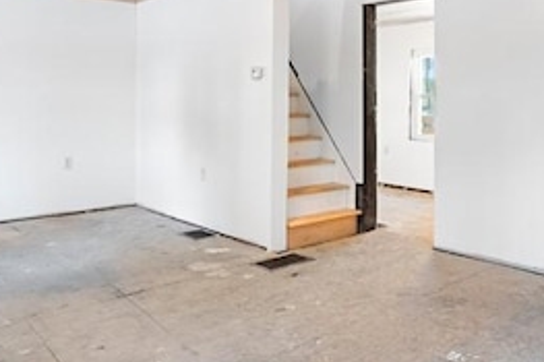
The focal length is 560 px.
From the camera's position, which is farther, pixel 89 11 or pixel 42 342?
pixel 89 11

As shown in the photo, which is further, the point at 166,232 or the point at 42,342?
the point at 166,232

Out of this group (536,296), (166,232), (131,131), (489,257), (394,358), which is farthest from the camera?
(131,131)

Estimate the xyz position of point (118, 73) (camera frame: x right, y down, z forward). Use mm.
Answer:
(-1609, -1186, 6119)

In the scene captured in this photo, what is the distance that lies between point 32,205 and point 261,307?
3.33 metres

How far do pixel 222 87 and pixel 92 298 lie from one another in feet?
6.72

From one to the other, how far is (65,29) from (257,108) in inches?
99.6

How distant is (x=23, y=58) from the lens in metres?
5.56

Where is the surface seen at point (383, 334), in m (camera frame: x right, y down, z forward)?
(0.58, 0.75, 2.92)

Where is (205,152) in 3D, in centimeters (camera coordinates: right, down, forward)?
(-57, -29, 514)

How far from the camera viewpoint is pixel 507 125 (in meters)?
3.73

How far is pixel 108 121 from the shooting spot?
6.12 m

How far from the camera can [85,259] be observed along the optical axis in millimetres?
4372

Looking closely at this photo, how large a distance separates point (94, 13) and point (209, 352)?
4275 mm

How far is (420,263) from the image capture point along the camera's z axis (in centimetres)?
407

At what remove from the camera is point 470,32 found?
12.7 feet

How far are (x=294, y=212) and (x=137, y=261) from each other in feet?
4.21

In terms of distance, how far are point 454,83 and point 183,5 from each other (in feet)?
8.91

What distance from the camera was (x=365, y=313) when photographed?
10.5 ft

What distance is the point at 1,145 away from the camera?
5.55 m

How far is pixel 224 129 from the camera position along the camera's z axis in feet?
15.9

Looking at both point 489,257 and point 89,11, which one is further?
point 89,11

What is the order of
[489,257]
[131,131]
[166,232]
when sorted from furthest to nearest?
1. [131,131]
2. [166,232]
3. [489,257]
